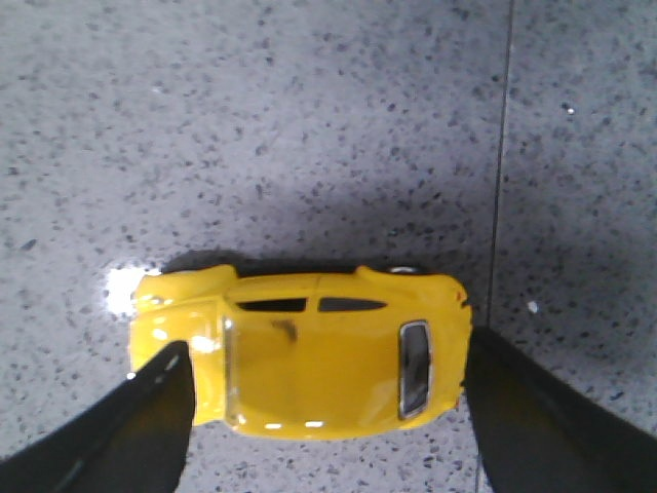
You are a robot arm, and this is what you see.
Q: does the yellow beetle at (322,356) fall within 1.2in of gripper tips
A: Yes.
